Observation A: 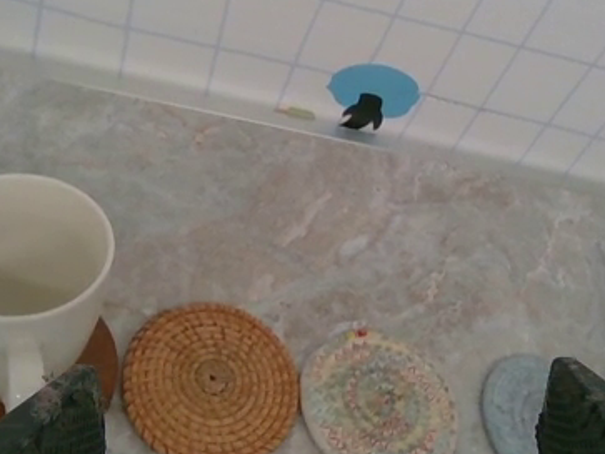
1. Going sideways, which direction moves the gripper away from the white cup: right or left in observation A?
Right.
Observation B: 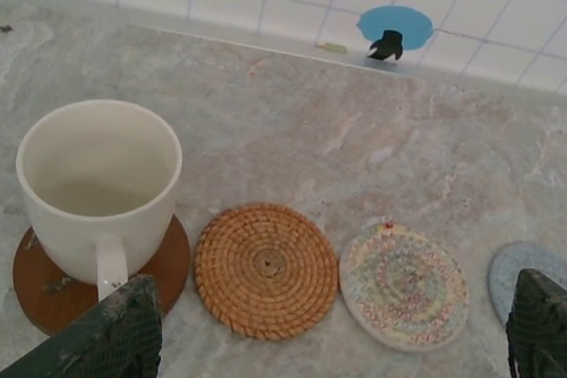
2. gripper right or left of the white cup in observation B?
Right.
